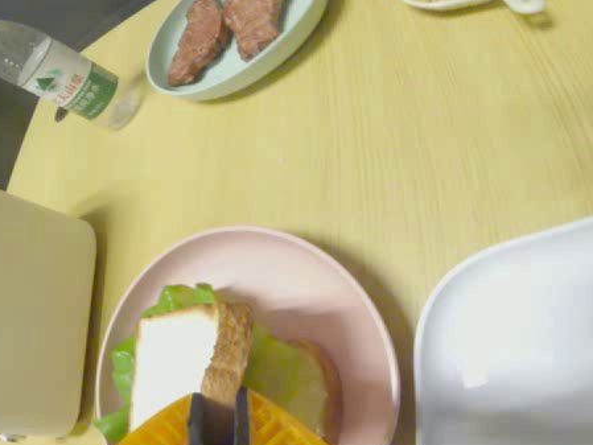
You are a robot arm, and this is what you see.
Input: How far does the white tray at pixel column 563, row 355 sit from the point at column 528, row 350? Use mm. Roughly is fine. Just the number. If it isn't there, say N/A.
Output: 17
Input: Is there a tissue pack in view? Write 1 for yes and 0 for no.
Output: 0
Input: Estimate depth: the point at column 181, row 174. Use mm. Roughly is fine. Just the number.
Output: 358
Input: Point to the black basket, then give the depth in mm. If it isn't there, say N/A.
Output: N/A
